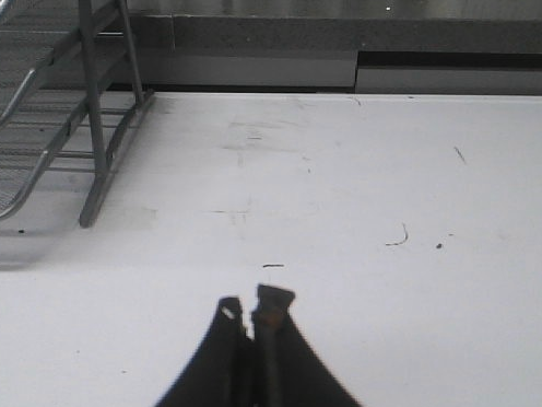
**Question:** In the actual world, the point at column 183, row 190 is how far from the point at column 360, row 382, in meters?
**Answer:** 0.24 meters.

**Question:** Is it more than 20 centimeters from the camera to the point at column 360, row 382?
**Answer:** Yes.

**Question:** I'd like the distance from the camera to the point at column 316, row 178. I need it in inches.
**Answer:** 20 inches.

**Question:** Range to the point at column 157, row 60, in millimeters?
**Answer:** 655 millimeters.

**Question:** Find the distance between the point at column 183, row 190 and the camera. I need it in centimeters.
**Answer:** 48 centimeters.

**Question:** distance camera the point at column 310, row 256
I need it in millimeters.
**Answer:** 404 millimeters.

